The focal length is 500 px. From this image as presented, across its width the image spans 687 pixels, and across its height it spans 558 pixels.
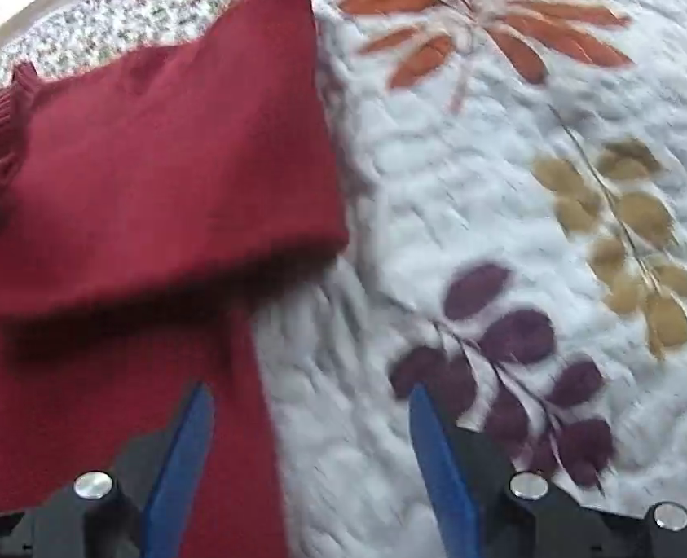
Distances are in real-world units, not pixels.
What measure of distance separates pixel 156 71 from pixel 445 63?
0.188m

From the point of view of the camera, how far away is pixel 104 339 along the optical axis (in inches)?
8.17

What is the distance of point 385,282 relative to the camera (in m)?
0.184

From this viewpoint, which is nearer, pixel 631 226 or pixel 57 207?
pixel 631 226

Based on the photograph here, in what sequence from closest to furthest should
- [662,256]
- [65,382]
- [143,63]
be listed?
[662,256], [65,382], [143,63]

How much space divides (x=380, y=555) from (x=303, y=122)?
177mm

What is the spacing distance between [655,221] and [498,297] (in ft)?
0.240

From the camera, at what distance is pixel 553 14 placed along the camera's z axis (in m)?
0.208

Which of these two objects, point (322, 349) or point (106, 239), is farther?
point (106, 239)

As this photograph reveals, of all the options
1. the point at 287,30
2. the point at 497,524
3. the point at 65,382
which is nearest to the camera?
the point at 497,524

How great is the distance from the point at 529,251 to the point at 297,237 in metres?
0.089

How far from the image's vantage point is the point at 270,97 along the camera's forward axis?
8.61 inches

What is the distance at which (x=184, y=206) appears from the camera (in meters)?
0.220

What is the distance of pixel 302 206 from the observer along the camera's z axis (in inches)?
7.96

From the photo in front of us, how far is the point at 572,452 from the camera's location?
141mm

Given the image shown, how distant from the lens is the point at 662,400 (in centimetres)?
13.9

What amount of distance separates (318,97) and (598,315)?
0.495ft

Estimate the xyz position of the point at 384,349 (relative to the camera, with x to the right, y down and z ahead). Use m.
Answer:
(0.014, 0.025, 0.175)

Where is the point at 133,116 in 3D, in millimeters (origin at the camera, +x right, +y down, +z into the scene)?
(-125, -98, 270)

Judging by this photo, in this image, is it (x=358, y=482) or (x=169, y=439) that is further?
(x=358, y=482)

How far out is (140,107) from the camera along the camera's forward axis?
0.274 m

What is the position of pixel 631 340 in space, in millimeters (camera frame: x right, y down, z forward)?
(97, 21, 147)

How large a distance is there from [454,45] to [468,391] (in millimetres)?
158
